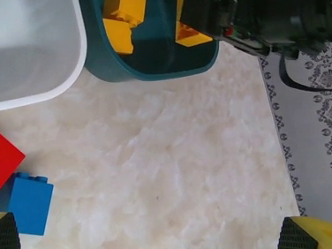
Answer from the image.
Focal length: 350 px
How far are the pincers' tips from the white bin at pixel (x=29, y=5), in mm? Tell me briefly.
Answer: About 270 millimeters from the white bin at pixel (x=29, y=5).
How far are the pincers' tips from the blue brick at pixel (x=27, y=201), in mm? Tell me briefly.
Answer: About 189 millimeters from the blue brick at pixel (x=27, y=201).
